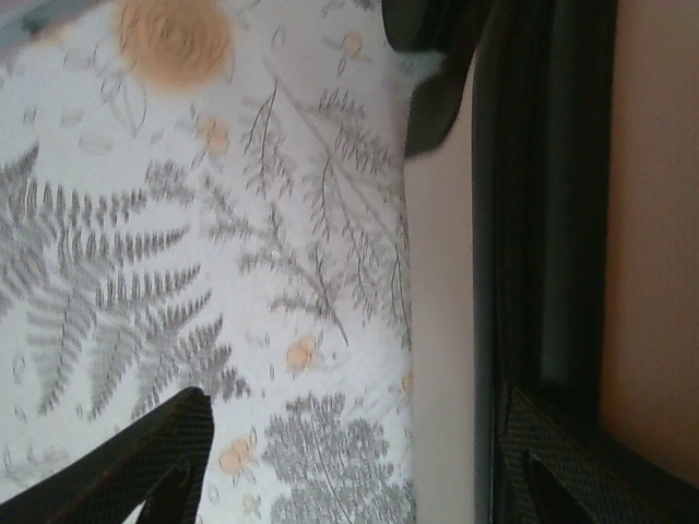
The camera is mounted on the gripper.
Depth-wise, which is further back, point (543, 74) or point (98, 130)? Answer: Point (98, 130).
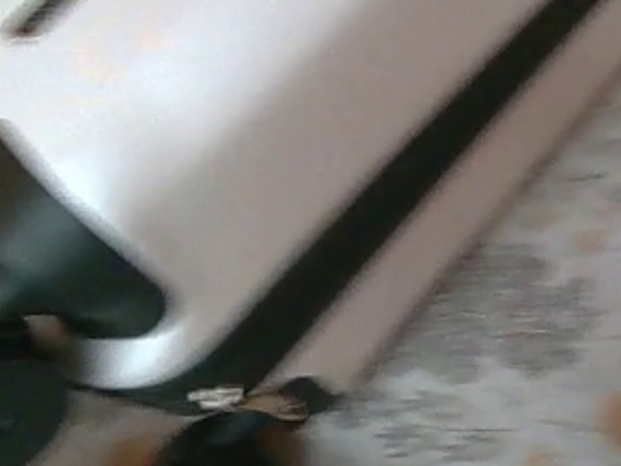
Depth-wise, which is further back, point (462, 111) or point (119, 113)? Answer: Point (462, 111).
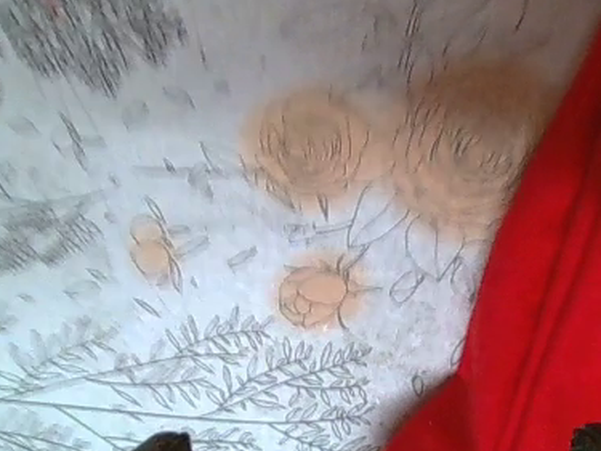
Depth-wise, which is further back, point (183, 353) or point (513, 289)? Answer: Point (183, 353).
